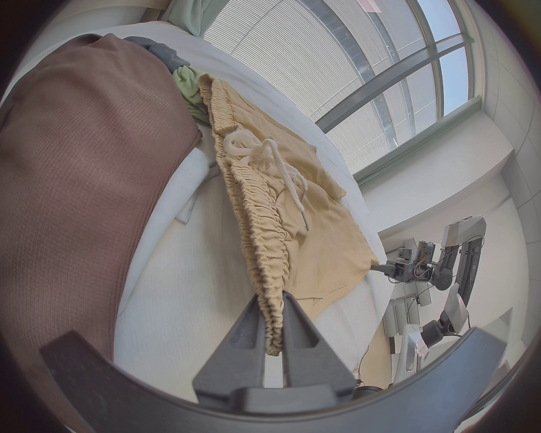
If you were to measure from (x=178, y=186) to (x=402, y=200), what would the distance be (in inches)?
91.23

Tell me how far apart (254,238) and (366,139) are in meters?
2.029

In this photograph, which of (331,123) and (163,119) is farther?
(331,123)

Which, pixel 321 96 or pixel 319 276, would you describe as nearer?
pixel 319 276

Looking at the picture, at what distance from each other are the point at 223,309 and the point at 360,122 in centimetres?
187.2

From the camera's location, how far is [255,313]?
0.208ft

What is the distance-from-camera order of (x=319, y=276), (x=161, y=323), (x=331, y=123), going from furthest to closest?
(x=331, y=123), (x=319, y=276), (x=161, y=323)

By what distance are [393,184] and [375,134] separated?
74.5cm

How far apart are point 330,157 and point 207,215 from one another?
2.723ft

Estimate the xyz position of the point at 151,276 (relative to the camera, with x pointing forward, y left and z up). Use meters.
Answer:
(0.083, 0.086, -0.043)

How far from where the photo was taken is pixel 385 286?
0.561 meters

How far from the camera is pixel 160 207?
0.099 m

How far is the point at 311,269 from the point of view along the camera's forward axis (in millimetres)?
201

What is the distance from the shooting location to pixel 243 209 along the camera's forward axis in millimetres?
95

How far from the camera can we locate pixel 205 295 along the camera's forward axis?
4.12 inches

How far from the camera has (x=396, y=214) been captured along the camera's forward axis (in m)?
1.566

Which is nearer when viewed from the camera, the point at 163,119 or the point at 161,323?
the point at 161,323

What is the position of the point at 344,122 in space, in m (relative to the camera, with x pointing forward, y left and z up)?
(1.249, -0.764, 0.977)

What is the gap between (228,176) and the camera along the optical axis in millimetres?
107

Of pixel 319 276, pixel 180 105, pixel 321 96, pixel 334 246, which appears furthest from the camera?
pixel 321 96

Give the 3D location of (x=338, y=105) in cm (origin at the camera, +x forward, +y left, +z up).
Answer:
(113.8, -67.5, 109.7)

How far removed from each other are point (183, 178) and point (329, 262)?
0.255 metres

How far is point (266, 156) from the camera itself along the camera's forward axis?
0.427ft
